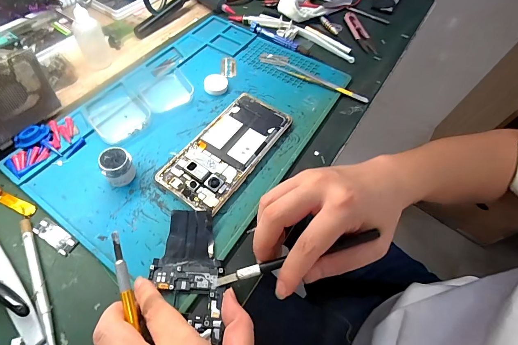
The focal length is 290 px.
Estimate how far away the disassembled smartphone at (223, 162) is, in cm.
32.7
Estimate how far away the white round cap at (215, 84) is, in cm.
38.7
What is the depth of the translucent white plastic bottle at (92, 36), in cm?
38.0
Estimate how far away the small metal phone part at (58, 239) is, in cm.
26.9
